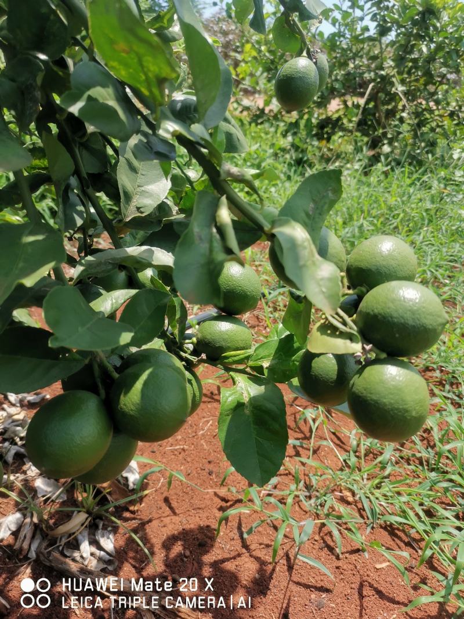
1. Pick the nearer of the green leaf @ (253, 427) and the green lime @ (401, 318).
the green lime
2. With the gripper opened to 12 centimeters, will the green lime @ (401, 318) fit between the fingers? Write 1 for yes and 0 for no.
1
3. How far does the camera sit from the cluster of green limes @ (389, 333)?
50.4 centimeters
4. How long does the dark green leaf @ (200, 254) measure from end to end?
7.0 centimeters
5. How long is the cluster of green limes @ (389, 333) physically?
13.5 centimeters
